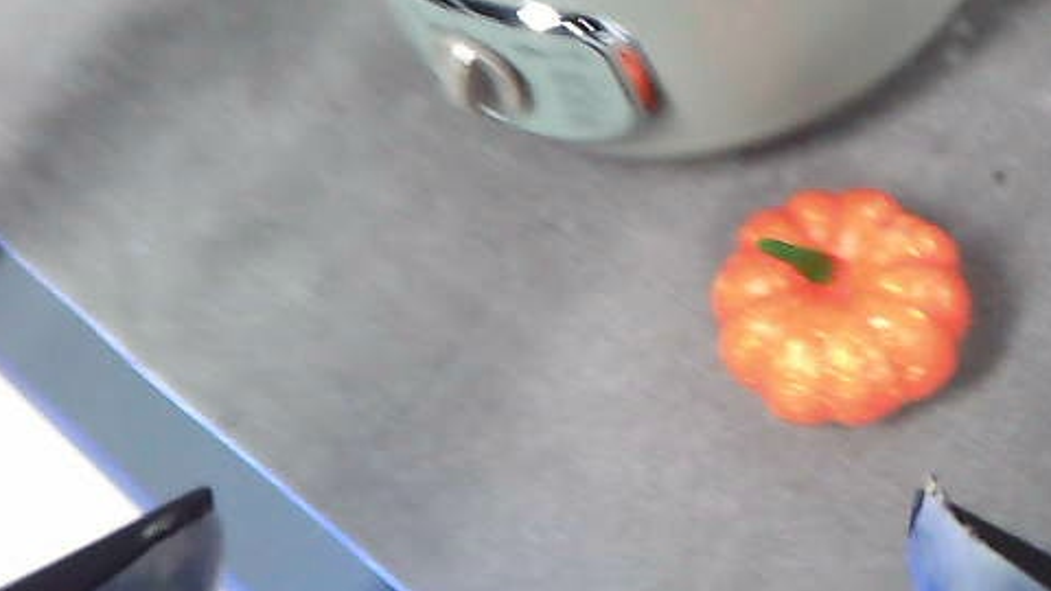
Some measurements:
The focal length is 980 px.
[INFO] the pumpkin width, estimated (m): 0.081
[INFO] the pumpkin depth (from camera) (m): 0.314
